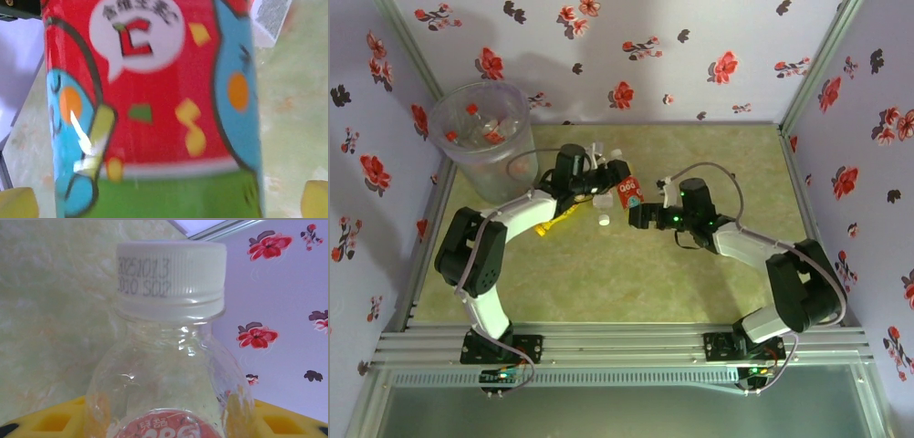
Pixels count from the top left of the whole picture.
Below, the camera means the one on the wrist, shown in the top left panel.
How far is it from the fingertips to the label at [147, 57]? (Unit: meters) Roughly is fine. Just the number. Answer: 0.05
